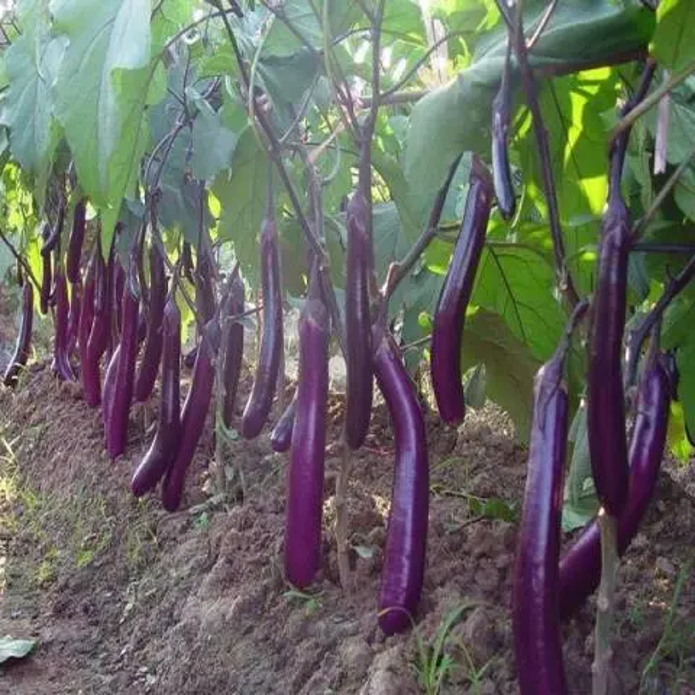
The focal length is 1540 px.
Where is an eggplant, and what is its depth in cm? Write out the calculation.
Location: (404, 487)
Edges: (378, 322), (404, 629)
Size in pixels = √((404 - 378)² + (629 - 322)²) = 308 px
Physical size ≈ 28.1 cm
Distance from the camera = focal length × physical size / size in pixels = 1540 × 28.1 / 308 = 140.5 cm
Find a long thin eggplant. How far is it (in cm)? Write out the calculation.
Location: (610, 362)
Edges: (607, 513), (618, 183)
Size in pixels = √((618 - 607)² + (513 - 183)²) = 330 px
Physical size ≈ 25.0 cm
Distance from the camera = focal length × physical size / size in pixels = 1540 × 25.0 / 330 = 116.7 cm
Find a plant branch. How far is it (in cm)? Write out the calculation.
Location: (423, 238)
Edges: (387, 300), (459, 155)
Size in pixels = √((459 - 387)² + (300 - 155)²) = 162 px
Physical size ≈ 15.4 cm
Distance from the camera = focal length × physical size / size in pixels = 1540 × 15.4 / 162 = 146.4 cm
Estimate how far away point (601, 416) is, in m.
1.164
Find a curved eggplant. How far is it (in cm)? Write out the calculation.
Location: (307, 442)
Edges: (301, 587), (316, 271)
Size in pixels = √((316 - 301)² + (587 - 271)²) = 316 px
Physical size ≈ 30.0 cm
Distance from the camera = focal length × physical size / size in pixels = 1540 × 30.0 / 316 = 146.2 cm
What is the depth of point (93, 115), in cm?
133.9
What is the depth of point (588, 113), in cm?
136.0
